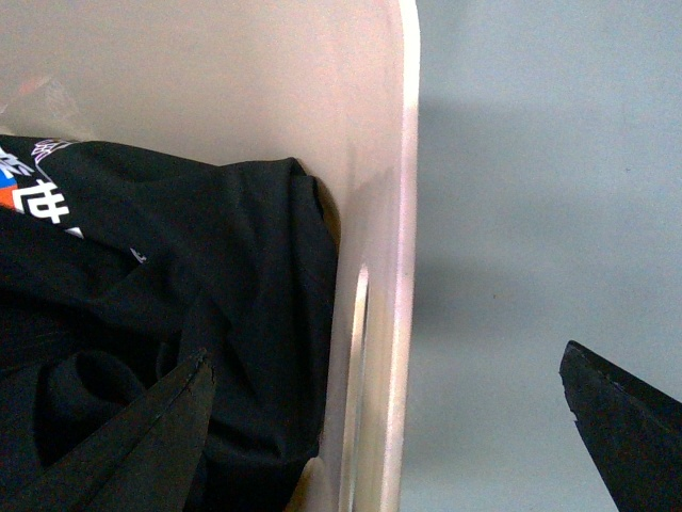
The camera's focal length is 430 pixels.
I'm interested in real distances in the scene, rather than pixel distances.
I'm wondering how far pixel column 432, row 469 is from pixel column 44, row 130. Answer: 316 mm.
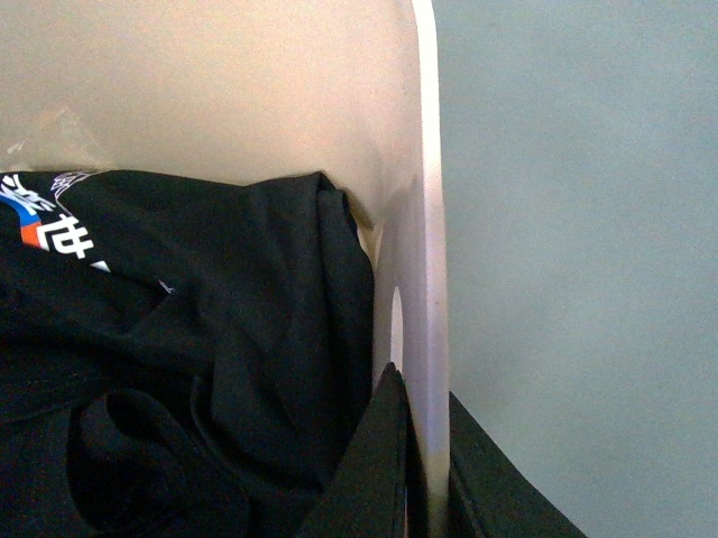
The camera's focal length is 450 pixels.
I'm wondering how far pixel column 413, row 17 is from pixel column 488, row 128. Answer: 310 mm.
